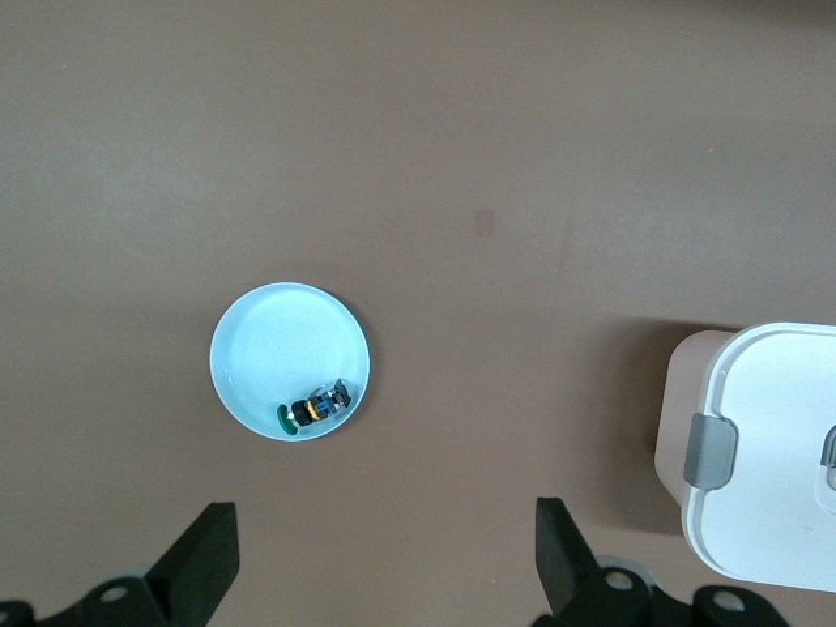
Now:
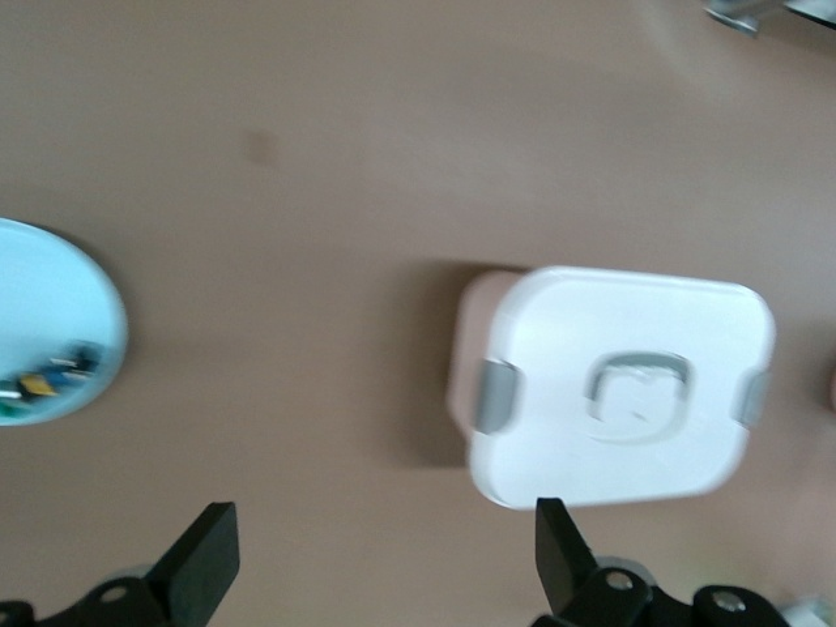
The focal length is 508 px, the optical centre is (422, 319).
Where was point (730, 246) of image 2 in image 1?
out of view
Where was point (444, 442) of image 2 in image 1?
[648, 504]
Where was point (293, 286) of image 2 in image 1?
[505, 340]
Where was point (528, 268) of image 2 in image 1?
[742, 327]
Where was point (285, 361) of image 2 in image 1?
[495, 407]
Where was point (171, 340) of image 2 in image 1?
[403, 382]
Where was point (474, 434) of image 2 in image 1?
[688, 491]
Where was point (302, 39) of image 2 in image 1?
[521, 133]
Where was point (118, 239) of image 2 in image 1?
[371, 299]
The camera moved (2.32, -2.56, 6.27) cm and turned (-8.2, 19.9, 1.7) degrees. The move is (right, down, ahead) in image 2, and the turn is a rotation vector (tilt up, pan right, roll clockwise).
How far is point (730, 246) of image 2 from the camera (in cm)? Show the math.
Match in image 1: out of view, so can't triangulate
Depth by eye ≈ 68.2 cm
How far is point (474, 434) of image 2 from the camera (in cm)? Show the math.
Match in image 1: (688, 491)
Lens distortion: small
Corrected for the turn = (688, 491) rotated by (8.2, -19.9, -1.7) degrees = (489, 395)
Parallax in y = 395 - 434 = -39 px
Pixels from centre = 395 - 319 = 76 px
Depth = (focal length * move down - pixels from centre * move ahead) / parallax = (508 * (-2.56) - 76 * 6.27) / (-39) = (-1300.48 - 476.52) / (-39) = -1777 / (-39) = 45.6 cm
